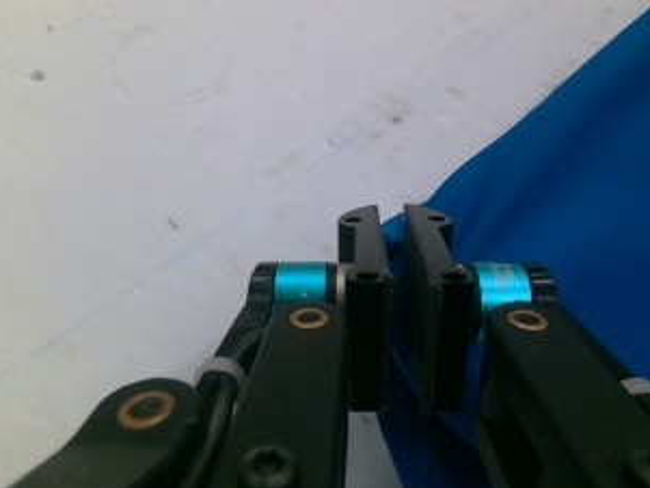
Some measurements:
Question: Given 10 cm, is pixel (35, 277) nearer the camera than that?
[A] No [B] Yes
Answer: [A] No

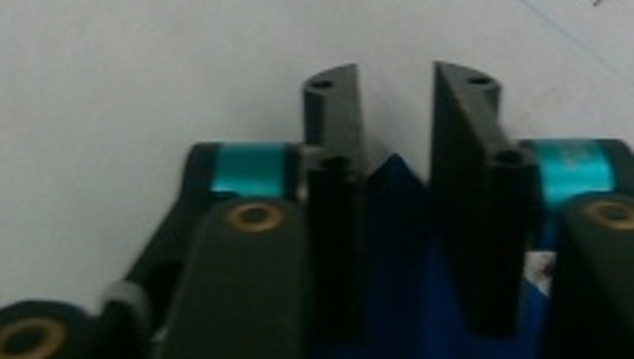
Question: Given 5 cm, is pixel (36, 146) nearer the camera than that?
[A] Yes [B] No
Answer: [B] No

